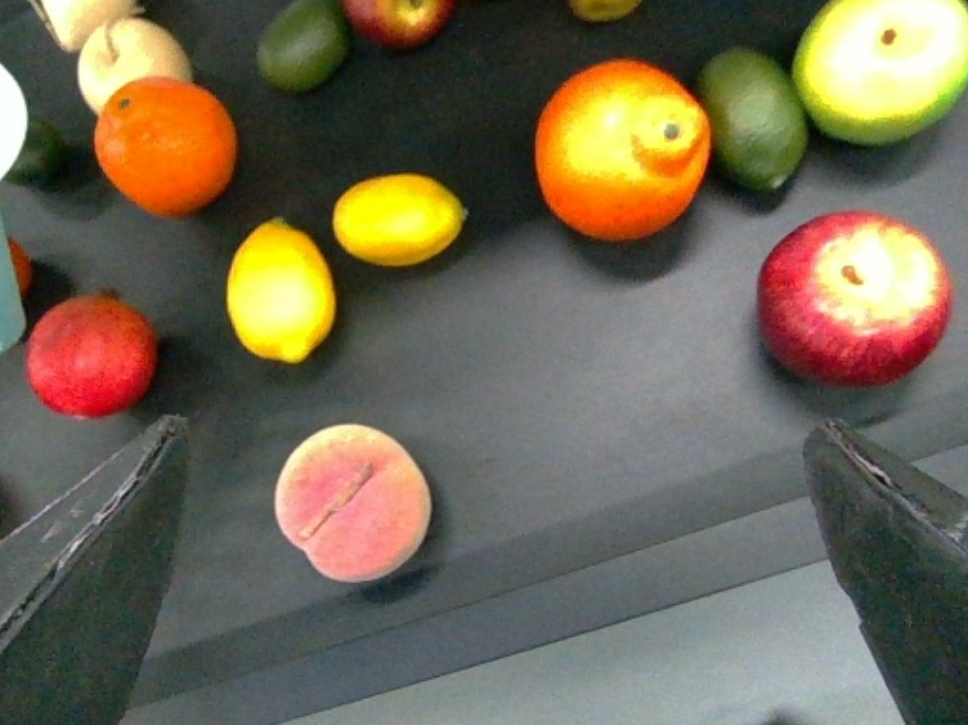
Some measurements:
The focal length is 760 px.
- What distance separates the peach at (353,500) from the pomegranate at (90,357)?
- 19.7 cm
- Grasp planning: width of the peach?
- 8.1 cm
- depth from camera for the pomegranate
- 45.4 cm
